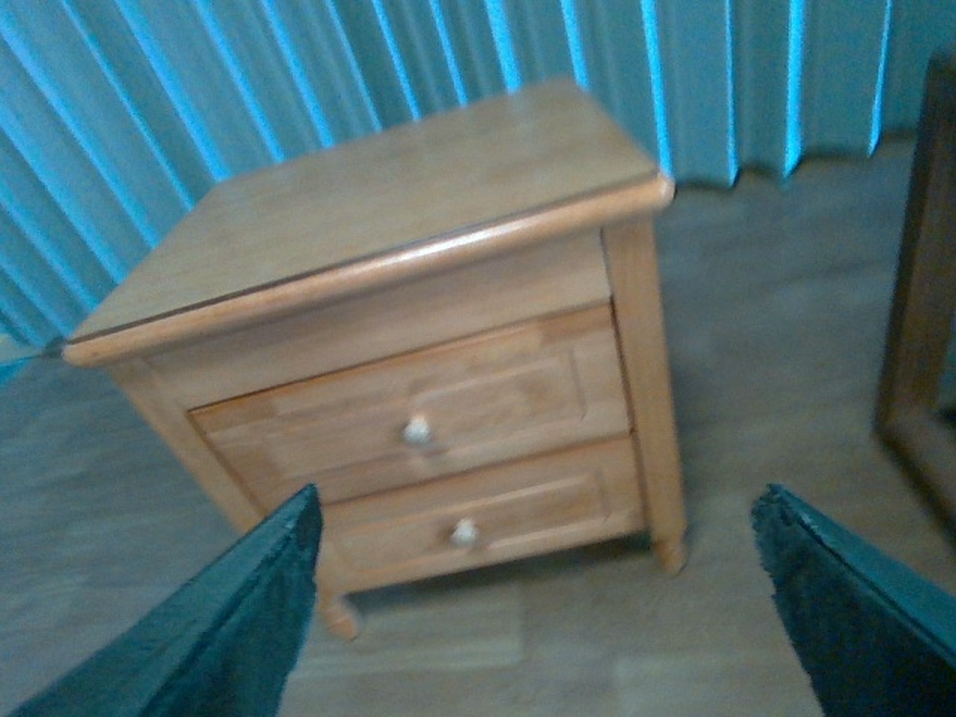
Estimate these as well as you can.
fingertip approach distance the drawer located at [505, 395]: 0.358 m
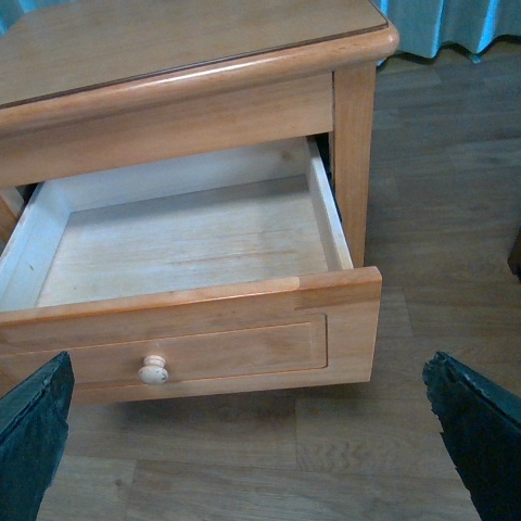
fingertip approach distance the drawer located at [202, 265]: 0.348 m
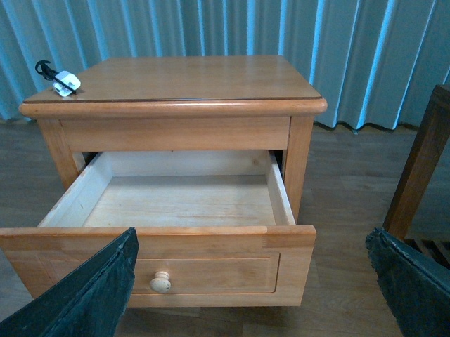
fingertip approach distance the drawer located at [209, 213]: 0.321 m
